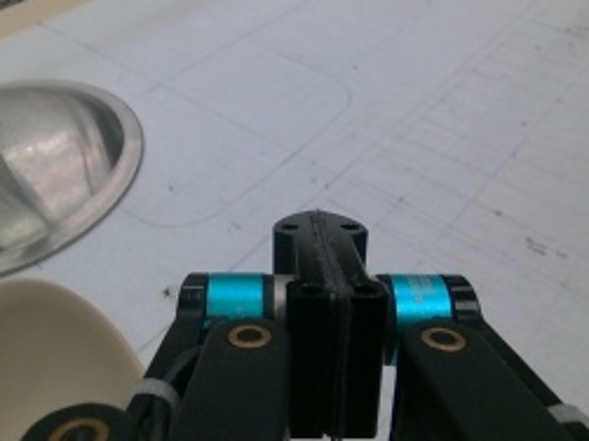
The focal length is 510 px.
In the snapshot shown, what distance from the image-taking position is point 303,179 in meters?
0.235

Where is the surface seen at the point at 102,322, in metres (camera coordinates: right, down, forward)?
(-0.070, 0.037, 0.179)

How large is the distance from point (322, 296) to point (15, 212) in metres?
0.187

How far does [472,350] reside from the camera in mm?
64

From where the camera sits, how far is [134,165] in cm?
23.6

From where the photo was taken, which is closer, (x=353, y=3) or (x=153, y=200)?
(x=153, y=200)

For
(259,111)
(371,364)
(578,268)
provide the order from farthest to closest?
(259,111), (578,268), (371,364)

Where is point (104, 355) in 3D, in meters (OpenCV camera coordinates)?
(-0.065, 0.046, 0.170)

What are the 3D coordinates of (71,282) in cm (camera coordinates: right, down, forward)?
(-8.6, 2.4, 19.1)

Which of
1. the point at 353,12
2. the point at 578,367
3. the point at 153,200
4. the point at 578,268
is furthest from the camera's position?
the point at 353,12

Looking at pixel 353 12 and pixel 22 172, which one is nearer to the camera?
pixel 22 172

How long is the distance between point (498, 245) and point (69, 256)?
17.3cm

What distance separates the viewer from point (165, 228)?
0.694 ft

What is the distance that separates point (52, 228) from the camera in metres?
0.206

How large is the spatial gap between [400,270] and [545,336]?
0.178ft

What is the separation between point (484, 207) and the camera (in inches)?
8.75

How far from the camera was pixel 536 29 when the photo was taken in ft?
1.114

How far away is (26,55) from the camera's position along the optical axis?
1.046 feet

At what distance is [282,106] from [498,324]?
0.512 feet

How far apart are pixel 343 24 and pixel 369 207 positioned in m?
0.175

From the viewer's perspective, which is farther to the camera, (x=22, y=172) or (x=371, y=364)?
(x=22, y=172)

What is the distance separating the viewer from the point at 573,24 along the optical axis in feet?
1.125

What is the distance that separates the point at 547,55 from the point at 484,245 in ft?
0.561
